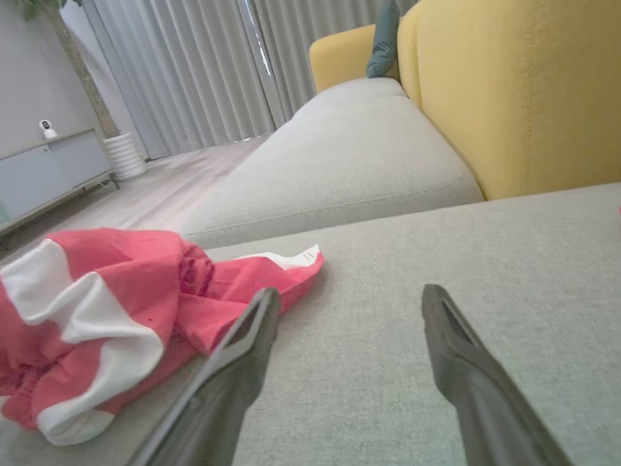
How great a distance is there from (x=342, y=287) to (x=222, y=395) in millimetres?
209

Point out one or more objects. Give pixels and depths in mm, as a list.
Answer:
- low sideboard [14,182]: 2336 mm
- grey sofa [345,148]: 779 mm
- yellow backrest [569,75]: 407 mm

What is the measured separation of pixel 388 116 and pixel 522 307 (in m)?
0.908

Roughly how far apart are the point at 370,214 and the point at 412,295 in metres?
0.344

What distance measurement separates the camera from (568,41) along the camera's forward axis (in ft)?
1.295

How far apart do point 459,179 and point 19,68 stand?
3.480 metres

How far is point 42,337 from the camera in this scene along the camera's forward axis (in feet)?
0.688

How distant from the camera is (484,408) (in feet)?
0.207

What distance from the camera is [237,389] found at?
76mm

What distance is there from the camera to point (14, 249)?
229.3cm

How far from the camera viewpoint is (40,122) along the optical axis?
116.38 inches

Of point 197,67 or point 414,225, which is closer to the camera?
point 414,225

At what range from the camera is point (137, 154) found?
3.581 metres

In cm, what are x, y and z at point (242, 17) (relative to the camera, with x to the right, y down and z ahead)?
(-60.9, -196.8, 351.0)

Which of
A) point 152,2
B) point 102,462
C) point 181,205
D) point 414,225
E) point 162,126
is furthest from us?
point 162,126

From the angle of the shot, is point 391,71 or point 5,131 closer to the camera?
point 391,71

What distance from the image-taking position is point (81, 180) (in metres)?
2.850

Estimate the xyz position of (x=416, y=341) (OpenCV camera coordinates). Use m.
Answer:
(0.064, 0.065, 0.203)
